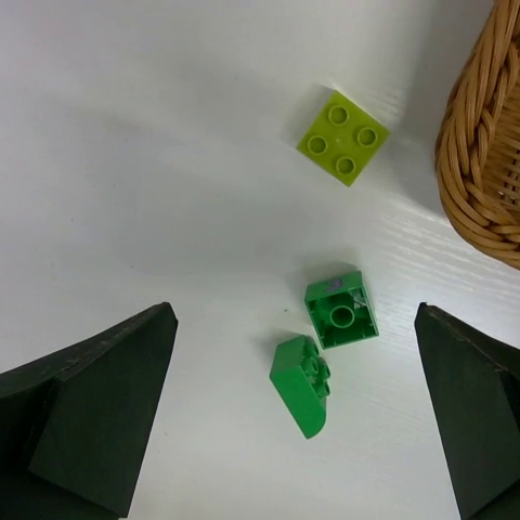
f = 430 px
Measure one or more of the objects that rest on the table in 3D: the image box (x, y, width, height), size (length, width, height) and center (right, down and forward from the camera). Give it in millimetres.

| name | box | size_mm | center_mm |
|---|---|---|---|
| green toy block | [270, 336, 60, 103] | [48, 25, 31] | [28, 70, 243] |
| green toy block | [304, 271, 75, 78] | [35, 32, 22] | [44, 25, 228] |

